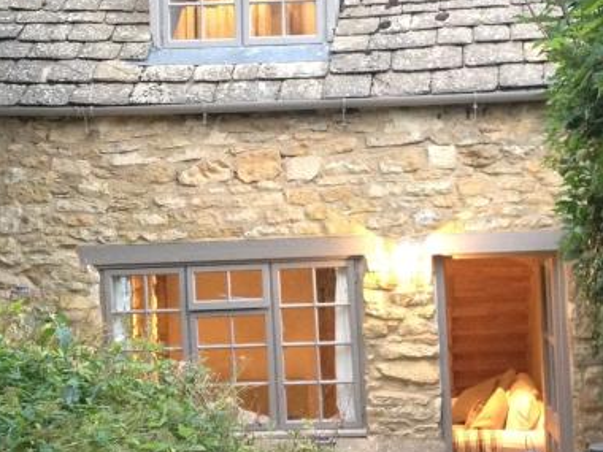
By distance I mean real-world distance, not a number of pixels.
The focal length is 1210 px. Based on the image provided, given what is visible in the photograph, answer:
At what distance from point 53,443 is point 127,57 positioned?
416cm

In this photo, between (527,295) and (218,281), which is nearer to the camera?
(218,281)

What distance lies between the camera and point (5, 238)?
880cm

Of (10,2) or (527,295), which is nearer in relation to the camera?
(10,2)

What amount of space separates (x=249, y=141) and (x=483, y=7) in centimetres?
195

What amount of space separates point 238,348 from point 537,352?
3.76 m

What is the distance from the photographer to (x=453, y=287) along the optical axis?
40.5 ft

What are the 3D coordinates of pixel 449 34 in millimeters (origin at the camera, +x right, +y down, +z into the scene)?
(1058, -1369, 8576)

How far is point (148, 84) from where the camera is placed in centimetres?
866

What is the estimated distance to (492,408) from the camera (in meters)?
11.6

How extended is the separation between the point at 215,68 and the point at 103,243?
1488 mm

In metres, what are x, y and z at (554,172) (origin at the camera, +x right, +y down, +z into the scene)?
(1.74, -0.37, 8.29)

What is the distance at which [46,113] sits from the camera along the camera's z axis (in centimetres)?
864

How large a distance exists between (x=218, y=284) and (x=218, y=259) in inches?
11.3

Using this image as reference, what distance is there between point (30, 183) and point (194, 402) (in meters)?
2.76

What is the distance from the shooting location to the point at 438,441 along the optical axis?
8565mm

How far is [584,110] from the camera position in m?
6.11

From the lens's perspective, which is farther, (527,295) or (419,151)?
(527,295)

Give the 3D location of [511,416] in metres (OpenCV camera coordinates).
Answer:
(1.93, 1.75, 11.19)

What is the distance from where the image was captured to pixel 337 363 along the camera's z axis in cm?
883

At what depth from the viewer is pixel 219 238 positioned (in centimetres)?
870
